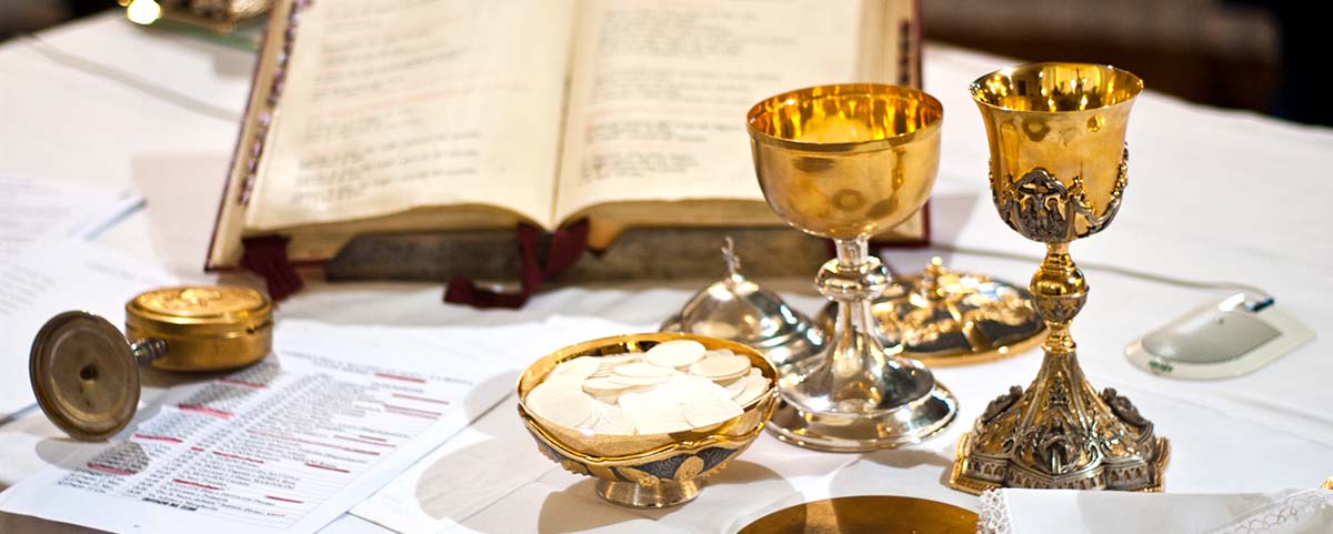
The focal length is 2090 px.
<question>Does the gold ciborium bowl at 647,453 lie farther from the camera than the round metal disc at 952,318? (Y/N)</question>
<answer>N</answer>
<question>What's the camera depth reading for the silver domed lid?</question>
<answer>Somewhere near 1.27 metres.</answer>
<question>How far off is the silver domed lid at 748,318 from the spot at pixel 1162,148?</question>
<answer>roughly 0.51 metres</answer>
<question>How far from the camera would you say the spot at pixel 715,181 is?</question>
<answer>It's about 1.39 metres away.</answer>
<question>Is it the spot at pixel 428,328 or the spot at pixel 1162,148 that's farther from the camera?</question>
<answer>The spot at pixel 1162,148 is farther.</answer>
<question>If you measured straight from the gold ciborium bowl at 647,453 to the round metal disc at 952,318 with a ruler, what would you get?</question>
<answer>Looks like 0.30 metres.</answer>
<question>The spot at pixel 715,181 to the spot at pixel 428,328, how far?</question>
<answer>About 0.21 metres apart.</answer>
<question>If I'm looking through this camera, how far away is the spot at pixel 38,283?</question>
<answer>It's about 1.45 metres away.</answer>
